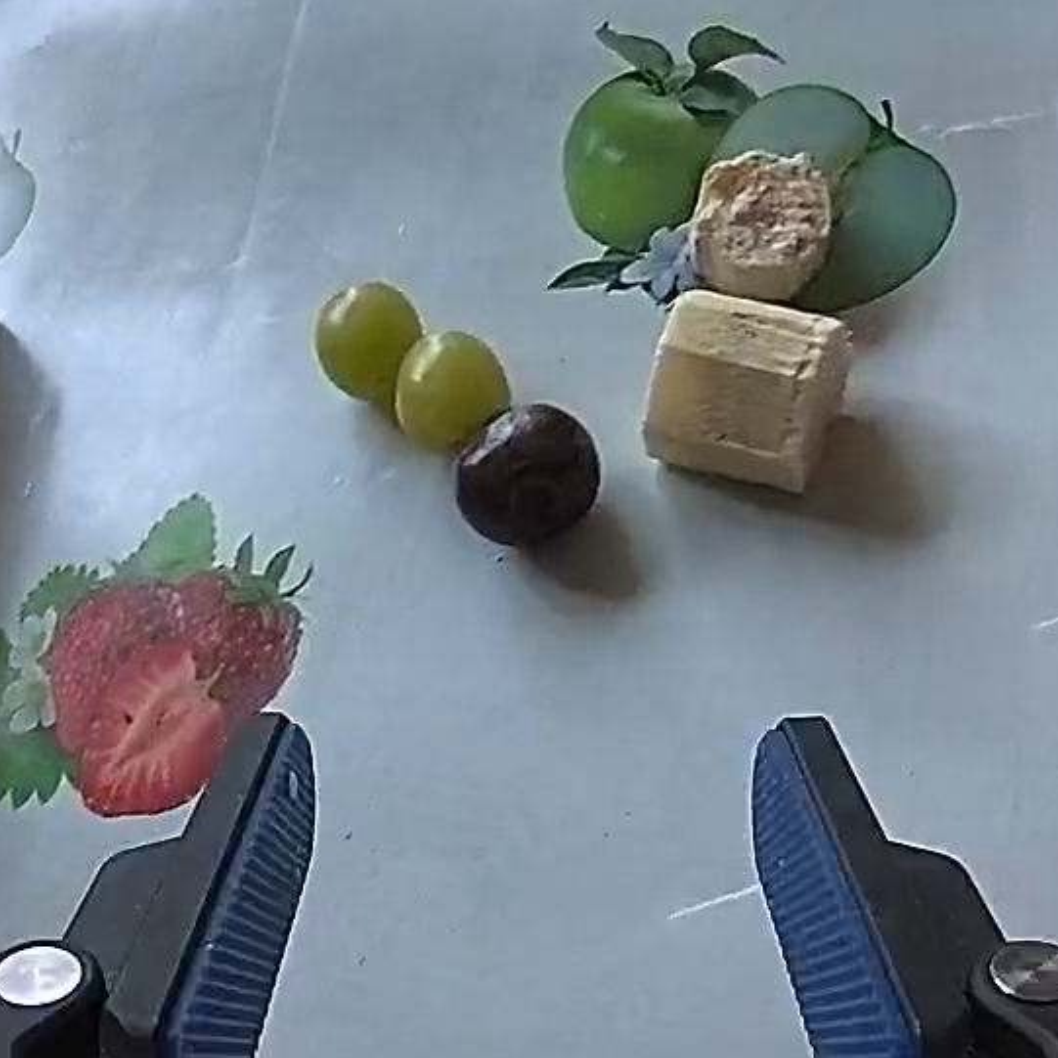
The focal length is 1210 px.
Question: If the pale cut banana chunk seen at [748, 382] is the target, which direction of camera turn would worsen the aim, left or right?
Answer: left

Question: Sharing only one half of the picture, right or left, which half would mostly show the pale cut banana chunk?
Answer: right

